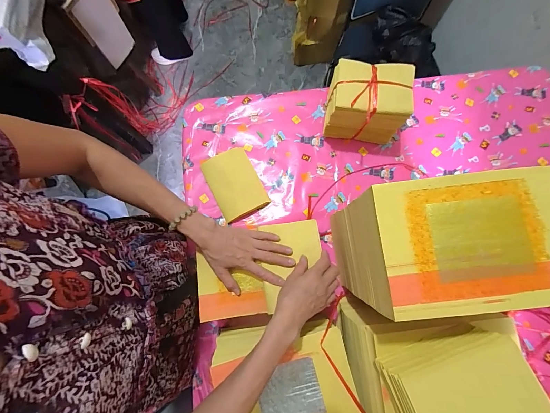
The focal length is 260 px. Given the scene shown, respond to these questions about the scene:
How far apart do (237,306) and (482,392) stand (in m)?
0.37

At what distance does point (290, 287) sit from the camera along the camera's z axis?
0.42m

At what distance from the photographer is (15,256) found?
0.20 m

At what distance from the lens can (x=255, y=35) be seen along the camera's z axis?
5.140ft

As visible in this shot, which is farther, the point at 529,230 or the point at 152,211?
the point at 152,211

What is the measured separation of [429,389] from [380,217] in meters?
0.24

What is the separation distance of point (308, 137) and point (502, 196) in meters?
0.44

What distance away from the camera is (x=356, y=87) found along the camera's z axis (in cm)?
54.8

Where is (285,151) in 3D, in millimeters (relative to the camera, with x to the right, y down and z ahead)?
(26, -140, 672)

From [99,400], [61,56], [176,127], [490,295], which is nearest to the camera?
[99,400]

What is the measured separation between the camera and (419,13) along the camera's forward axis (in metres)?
1.01

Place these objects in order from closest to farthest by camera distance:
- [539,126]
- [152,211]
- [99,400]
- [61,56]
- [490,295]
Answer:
[99,400] → [490,295] → [152,211] → [539,126] → [61,56]

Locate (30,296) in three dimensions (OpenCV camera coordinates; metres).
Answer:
(-0.185, 0.068, 0.199)

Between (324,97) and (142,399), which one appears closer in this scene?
(142,399)

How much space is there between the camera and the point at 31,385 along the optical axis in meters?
0.19

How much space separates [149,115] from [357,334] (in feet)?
4.86

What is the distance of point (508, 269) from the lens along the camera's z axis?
0.987ft

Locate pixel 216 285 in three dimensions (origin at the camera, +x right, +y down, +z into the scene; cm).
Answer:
(-10.9, 14.9, 49.4)

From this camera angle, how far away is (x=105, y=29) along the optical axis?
105.8cm

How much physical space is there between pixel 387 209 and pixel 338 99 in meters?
0.33

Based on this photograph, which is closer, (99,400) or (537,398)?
(99,400)

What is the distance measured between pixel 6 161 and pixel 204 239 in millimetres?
258

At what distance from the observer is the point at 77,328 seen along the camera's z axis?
227 millimetres
